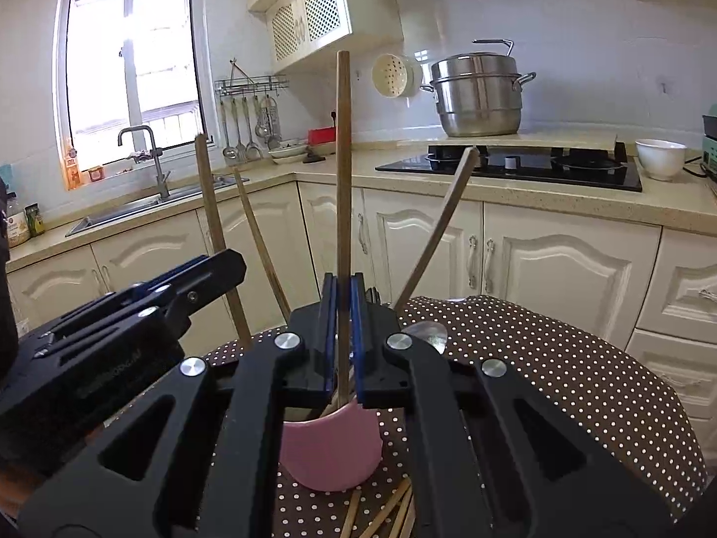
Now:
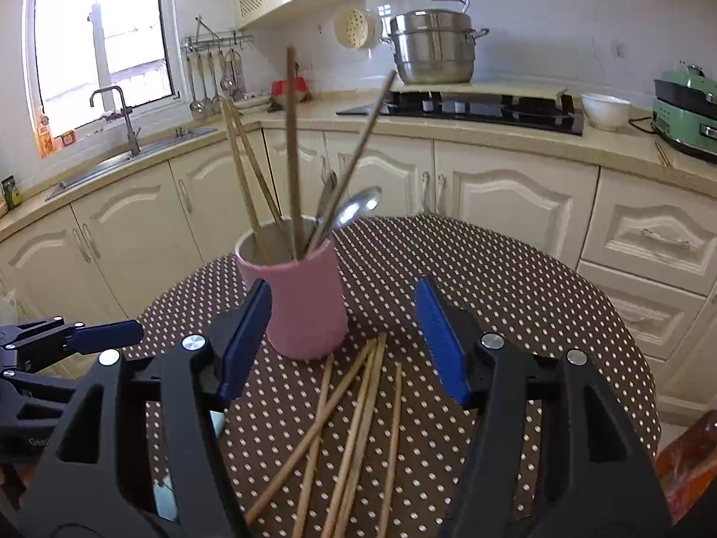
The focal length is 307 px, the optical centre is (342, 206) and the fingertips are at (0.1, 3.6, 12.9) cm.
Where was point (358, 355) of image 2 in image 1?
[391, 496]
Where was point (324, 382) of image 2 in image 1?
[347, 522]
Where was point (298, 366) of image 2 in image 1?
[317, 498]
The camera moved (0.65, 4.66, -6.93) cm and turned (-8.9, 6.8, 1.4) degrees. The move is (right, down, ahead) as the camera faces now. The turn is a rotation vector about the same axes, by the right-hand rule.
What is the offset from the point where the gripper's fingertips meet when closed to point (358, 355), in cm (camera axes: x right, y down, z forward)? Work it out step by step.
In image 1: (391, 496)
Lens distortion: too large to triangulate
Depth ≈ 23.4 cm
Right of the camera ≈ 1.3 cm
Down from the camera ≈ 12.5 cm
Offset = (right, down, depth) − fingertips = (1.3, 12.5, 23.4) − (0.1, 3.6, 12.9) = (1.2, 8.9, 10.5) cm
Between the fingers? no
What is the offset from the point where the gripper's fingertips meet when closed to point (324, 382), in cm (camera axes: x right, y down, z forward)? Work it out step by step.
In image 1: (347, 522)
Lens distortion: too large to triangulate
Depth ≈ 21.6 cm
Right of the camera ≈ -1.4 cm
Down from the camera ≈ 14.0 cm
Offset = (right, down, depth) − fingertips = (-1.4, 14.0, 21.6) − (0.1, 3.6, 12.9) = (-1.5, 10.4, 8.7) cm
Between the fingers? no
